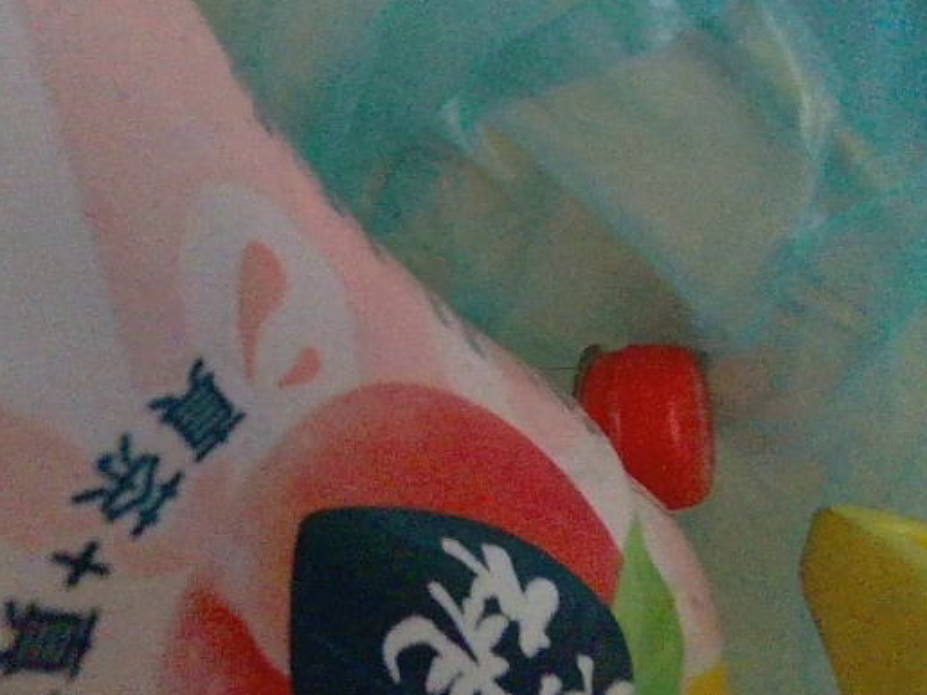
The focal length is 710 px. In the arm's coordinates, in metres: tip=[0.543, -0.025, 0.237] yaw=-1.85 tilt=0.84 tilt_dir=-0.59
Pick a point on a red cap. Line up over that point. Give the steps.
Red cap: pixel (652, 418)
Going straight down, the gripper lands at: (457, 544)
Gap right in the picture ≈ 0.042 m
Gap up in the picture ≈ 0.020 m
Picture right, in the arm's axes = (cos(yaw), sin(yaw)) = (cos(-1.85), sin(-1.85)) = (-0.276, -0.961)
Picture up, in the arm's axes = (-sin(yaw), cos(yaw)) = (0.961, -0.276)
Move = gap right × picture right + gap up × picture up = 0.042 × (-0.276, -0.961) + 0.020 × (0.961, -0.276) = (0.008, -0.046) m
Target = tip + move = (0.543, -0.025) + (0.008, -0.046) = (0.551, -0.071) m
Distance to move = √(0.008² + (-0.046)²) = 0.047 m
Lined up to begin with (within 0.02 m)? 0.047 ≥ 0.02, so no
